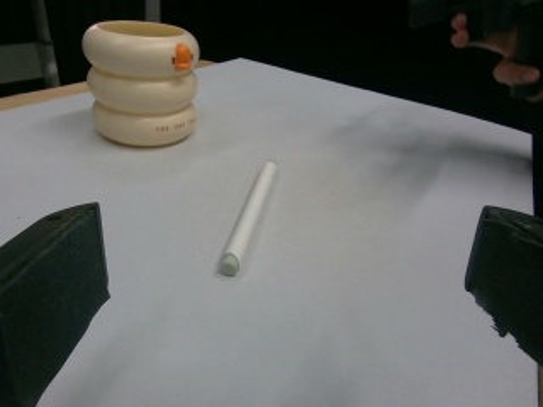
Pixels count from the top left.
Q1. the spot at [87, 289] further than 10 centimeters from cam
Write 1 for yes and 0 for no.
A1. 0

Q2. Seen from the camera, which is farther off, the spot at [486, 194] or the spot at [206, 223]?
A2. The spot at [486, 194]

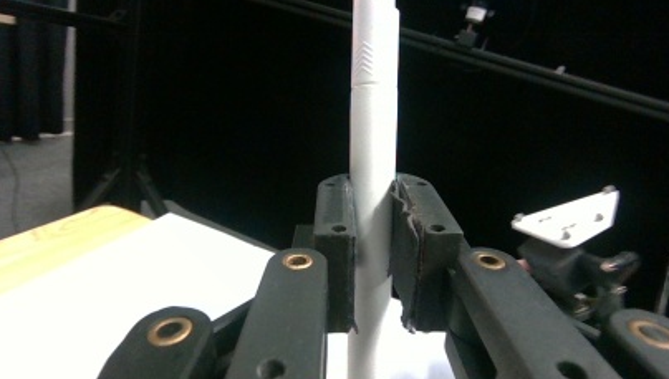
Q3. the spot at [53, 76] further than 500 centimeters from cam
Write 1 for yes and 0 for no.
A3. 0

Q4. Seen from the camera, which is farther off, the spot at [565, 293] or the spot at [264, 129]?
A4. The spot at [264, 129]

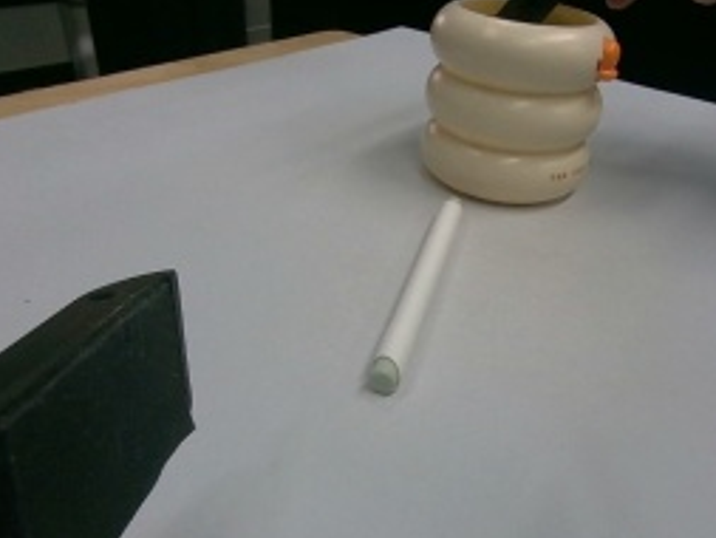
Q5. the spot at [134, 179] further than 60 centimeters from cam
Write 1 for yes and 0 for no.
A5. 0

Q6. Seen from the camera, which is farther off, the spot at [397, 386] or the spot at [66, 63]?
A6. The spot at [66, 63]

